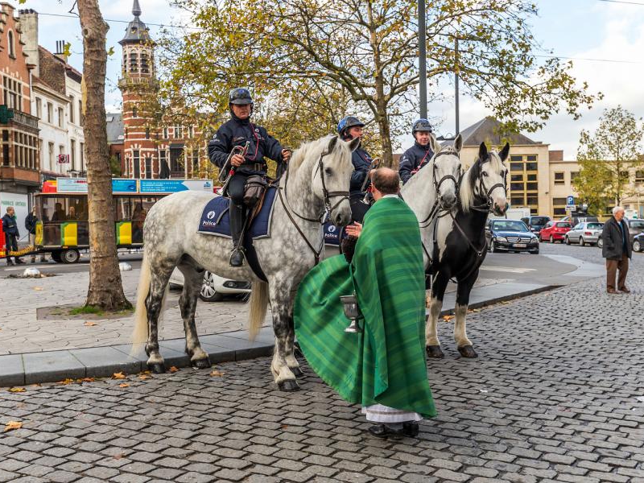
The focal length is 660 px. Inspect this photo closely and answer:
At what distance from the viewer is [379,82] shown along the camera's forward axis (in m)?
18.4

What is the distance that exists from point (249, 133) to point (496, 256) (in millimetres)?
23573

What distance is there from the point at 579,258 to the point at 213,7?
19.5m

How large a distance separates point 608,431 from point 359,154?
4188 mm

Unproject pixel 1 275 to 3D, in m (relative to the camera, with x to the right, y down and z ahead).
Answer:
(-9.61, 1.02, 19.77)

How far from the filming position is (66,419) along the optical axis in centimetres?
529

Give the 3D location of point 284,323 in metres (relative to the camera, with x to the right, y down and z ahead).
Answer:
(-0.36, 0.77, 6.29)

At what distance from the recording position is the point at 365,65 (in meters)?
21.3

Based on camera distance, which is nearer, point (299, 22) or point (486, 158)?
point (486, 158)

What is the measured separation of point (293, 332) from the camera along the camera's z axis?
682cm

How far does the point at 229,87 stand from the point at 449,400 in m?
13.7

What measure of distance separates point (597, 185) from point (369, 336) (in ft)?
190

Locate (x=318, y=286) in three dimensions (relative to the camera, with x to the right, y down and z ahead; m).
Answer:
(-0.03, 0.35, 5.22)

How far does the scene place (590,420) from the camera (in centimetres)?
517

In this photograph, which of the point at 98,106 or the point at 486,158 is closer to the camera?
the point at 486,158

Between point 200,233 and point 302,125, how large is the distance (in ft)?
58.4

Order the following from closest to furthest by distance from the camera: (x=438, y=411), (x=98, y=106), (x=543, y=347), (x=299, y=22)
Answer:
(x=438, y=411), (x=543, y=347), (x=98, y=106), (x=299, y=22)

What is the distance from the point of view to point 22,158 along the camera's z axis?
145 ft

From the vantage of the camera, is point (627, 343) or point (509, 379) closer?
point (509, 379)

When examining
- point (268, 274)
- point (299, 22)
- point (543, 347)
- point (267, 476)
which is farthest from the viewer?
point (299, 22)

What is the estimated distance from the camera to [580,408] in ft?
18.1

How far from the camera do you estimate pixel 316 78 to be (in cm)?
1880

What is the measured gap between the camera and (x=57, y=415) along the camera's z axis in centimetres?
539
